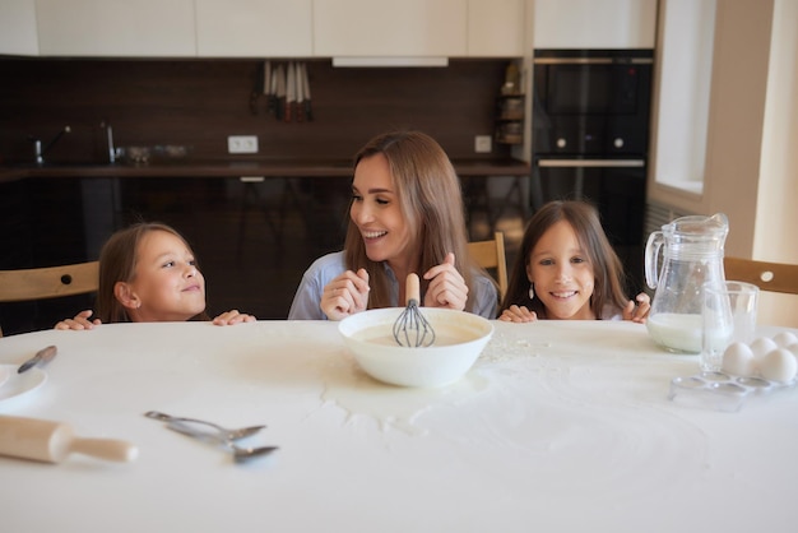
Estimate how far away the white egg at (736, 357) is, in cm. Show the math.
Edge pixels: (738, 341), (738, 377)
Real span ≈ 4.8 cm
Apparent span = 377 − 341 = 36 px
Focal length ≈ 740 px
Depth = focal length × real span ÷ apparent span = 740 × 4.8 ÷ 36 = 98.7 cm
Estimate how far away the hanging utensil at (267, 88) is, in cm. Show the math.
Edge pixels: (268, 60), (269, 110)
Real span ≈ 26.6 cm
Apparent span = √((269 − 268)² + (110 − 60)²) = 50 px
Depth = focal length × real span ÷ apparent span = 740 × 26.6 ÷ 50 = 393.7 cm
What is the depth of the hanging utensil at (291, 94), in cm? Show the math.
Edge pixels: (292, 61), (290, 120)
Real span ≈ 31.1 cm
Apparent span = √((292 − 290)² + (120 − 61)²) = 59 px
Depth = focal length × real span ÷ apparent span = 740 × 31.1 ÷ 59 = 390.1 cm
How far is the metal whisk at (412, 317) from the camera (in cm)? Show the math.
Edge pixels: (407, 275), (428, 347)
Real span ≈ 11.4 cm
Apparent span = √((428 − 407)² + (347 − 275)²) = 75 px
Depth = focal length × real span ÷ apparent span = 740 × 11.4 ÷ 75 = 112.5 cm
